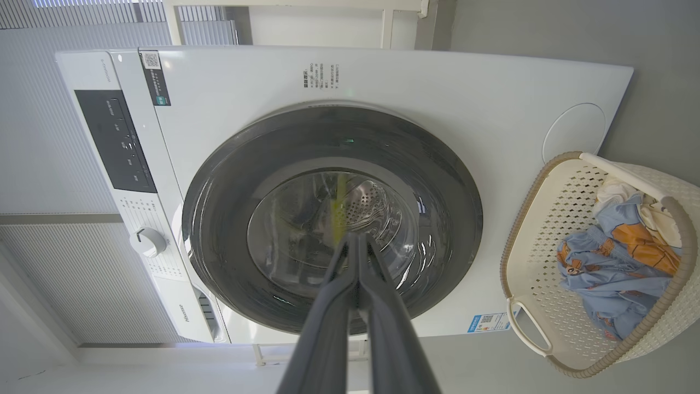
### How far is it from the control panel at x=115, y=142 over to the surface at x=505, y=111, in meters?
Around 0.555 meters, point to point.

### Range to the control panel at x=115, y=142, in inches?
Depth: 14.7 inches.

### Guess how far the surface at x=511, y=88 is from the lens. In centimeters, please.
36.9 centimeters from the camera.

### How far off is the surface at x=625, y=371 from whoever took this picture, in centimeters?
Roughly 39.1 centimeters from the viewpoint.

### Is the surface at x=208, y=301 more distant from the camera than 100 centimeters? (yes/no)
no

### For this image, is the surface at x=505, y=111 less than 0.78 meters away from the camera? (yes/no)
yes

